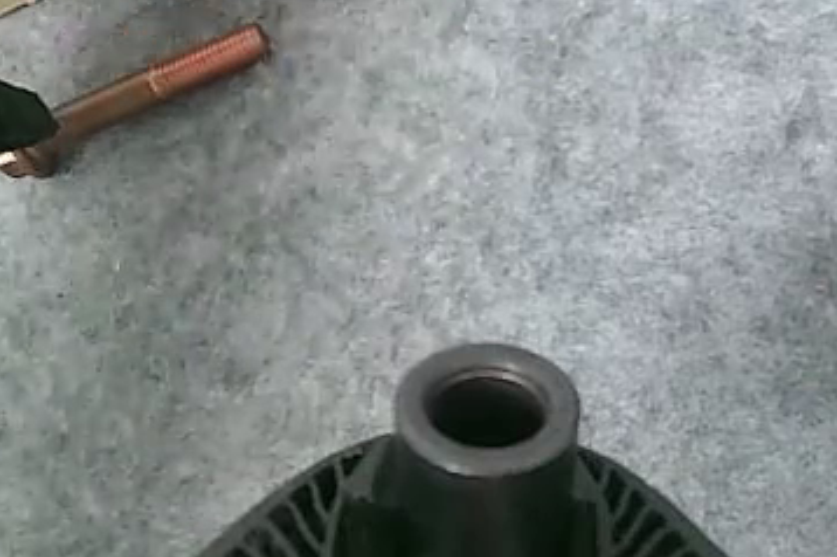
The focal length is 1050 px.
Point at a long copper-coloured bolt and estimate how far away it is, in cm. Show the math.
Position in the image: (237, 50)
Endpoints: (2, 170), (259, 30)
Size in pixels = √((259 − 2)² + (170 − 30)²) = 293 px
Physical size ≈ 8.0 cm
Distance from the camera = focal length × physical size ÷ size in pixels = 1050 × 8.0 ÷ 293 = 28.7 cm
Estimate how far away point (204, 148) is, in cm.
26.6
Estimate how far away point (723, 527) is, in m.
0.206
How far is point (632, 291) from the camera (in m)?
0.225
